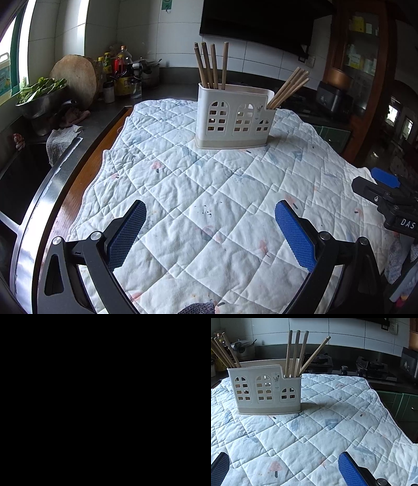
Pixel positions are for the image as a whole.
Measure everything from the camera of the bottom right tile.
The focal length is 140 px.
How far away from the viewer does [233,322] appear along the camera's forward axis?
0.982 meters

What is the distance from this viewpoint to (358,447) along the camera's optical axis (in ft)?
0.977

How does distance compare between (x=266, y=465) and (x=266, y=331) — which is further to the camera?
(x=266, y=331)

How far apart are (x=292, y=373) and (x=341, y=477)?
26.1 cm

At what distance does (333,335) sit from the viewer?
3.651 ft

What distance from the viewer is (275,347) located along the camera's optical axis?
1.120 m

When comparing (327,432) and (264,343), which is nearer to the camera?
(327,432)

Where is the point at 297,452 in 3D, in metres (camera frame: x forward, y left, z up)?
(0.273, 0.031, -0.103)

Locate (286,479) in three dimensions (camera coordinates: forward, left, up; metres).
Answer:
(0.217, 0.045, -0.136)

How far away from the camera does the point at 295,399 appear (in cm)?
38.5

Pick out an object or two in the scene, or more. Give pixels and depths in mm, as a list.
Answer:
- white utensil holder [266, 391]: 352 mm

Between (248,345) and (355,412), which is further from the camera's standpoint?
(248,345)

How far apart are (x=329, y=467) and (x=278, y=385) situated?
9.06 inches

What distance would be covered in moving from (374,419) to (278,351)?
100.7cm

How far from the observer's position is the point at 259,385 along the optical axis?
0.339 meters

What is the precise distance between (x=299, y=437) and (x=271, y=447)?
0.070 metres

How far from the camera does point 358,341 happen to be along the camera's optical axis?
44.77 inches

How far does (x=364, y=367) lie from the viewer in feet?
3.159
